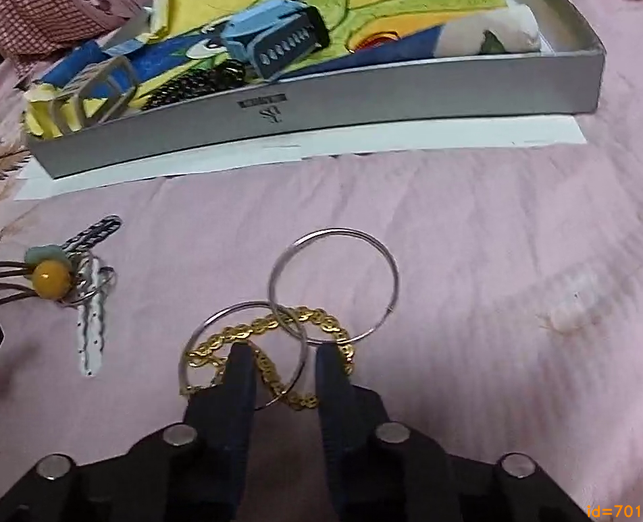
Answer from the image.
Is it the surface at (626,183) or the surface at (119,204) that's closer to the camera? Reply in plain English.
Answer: Of the surface at (626,183) and the surface at (119,204), the lower depth value goes to the surface at (626,183).
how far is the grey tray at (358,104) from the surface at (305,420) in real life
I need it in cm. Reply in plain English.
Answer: The distance from the surface at (305,420) to the grey tray at (358,104) is 14 centimeters.
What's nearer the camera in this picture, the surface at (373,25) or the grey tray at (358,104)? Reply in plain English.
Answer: The surface at (373,25) and the grey tray at (358,104) differ in depth, and the closer of them is the grey tray at (358,104).
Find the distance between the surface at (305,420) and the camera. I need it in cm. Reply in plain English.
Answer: The surface at (305,420) is at a depth of 12 centimeters.
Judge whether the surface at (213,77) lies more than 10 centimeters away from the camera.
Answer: yes
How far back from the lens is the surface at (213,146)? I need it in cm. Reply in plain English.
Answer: The distance between the lens and the surface at (213,146) is 21 centimeters.
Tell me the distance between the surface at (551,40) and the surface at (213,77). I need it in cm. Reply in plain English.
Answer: Measured point to point, the surface at (551,40) and the surface at (213,77) are 21 centimeters apart.
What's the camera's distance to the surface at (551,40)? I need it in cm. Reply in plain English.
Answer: Seen from the camera, the surface at (551,40) lies at a depth of 20 centimeters.
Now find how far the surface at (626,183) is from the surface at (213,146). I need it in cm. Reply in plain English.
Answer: The actual distance between the surface at (213,146) and the surface at (626,183) is close to 20 centimeters.
